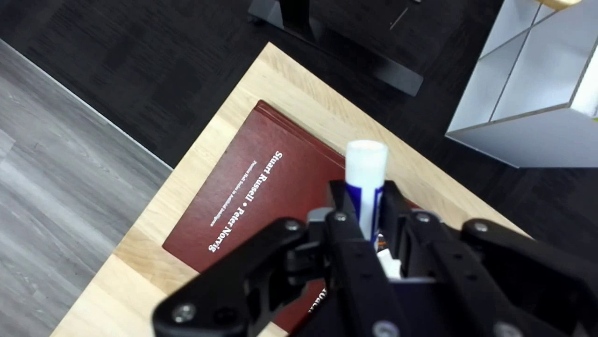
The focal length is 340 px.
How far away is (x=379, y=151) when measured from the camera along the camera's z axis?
15.6 centimetres

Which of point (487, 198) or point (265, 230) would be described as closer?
point (265, 230)

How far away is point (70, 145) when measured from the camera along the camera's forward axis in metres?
1.289

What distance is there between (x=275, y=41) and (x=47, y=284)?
1.257m

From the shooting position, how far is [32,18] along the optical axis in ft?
4.179

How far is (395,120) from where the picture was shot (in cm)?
127.5

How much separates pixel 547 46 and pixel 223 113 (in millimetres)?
900

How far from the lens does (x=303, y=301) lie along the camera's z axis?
38.0cm

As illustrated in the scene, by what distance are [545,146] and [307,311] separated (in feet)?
2.939

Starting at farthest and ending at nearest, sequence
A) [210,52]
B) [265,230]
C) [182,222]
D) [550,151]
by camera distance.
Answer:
[210,52], [550,151], [182,222], [265,230]

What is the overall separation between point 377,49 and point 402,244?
1.259 meters

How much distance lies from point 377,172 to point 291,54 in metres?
1.194

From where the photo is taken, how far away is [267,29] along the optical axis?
1270 mm

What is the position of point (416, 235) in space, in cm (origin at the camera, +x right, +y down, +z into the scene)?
(4.0, 2.3, 11.9)

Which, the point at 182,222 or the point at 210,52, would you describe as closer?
the point at 182,222

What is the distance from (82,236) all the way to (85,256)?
0.075 meters

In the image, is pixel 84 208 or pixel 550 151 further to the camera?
pixel 84 208

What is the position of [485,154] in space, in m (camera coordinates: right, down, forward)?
(0.684, -0.054, 1.275)

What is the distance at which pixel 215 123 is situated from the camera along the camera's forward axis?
417 millimetres

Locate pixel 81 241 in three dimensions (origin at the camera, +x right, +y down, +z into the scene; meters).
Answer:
(-0.833, 0.272, 1.298)

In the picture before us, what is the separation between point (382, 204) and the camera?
162mm

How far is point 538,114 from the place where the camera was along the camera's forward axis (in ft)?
2.548

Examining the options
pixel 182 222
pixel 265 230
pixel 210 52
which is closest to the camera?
pixel 265 230
